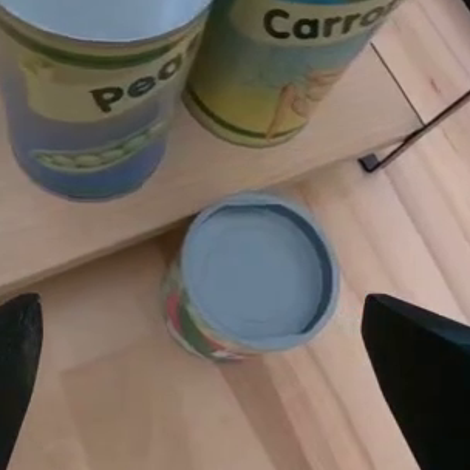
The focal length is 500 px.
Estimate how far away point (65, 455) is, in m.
0.210
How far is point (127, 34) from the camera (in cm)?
12.0
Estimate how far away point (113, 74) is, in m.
0.128
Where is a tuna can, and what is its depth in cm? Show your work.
Pixel: (251, 282)
Edge pixels: (231, 197), (263, 351)
Size in the image = sqrt((263 - 231)^2 + (351 - 197)^2) = 157 px
Real size ≈ 6.2 cm
Depth = focal length * real size / size in the image = 500 * 6.2 / 157 = 19.7 cm
